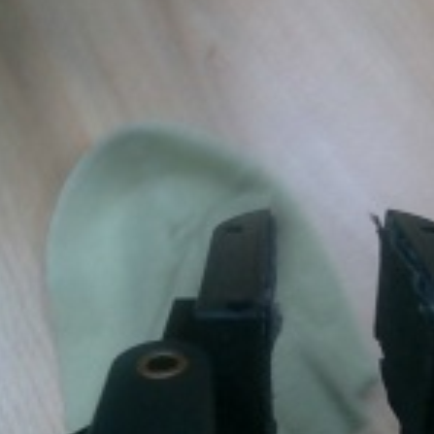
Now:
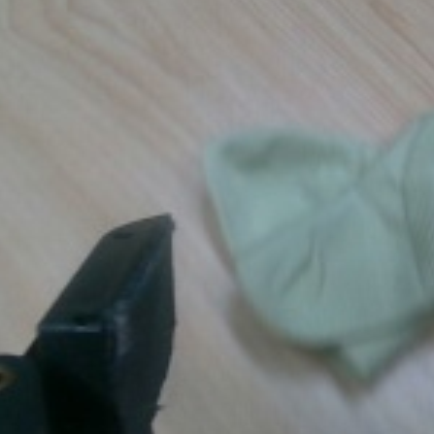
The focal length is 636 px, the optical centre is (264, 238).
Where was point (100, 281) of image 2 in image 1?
on the gripper
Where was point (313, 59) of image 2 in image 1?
out of view
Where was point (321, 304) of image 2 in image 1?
out of view
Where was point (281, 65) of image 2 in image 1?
out of view
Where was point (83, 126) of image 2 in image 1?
out of view
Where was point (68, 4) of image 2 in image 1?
out of view
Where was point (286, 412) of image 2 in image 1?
out of view
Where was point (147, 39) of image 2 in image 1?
out of view
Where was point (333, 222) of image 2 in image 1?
out of view
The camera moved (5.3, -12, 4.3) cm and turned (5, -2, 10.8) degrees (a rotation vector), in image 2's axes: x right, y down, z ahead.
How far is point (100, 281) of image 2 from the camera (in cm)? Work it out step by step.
Match in image 1: it moves with the camera, so can't triangulate
Depth by eye ≈ 8.0 cm
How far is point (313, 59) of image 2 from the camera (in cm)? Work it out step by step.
Match in image 1: out of view, so can't triangulate
Depth by eye ≈ 25.3 cm
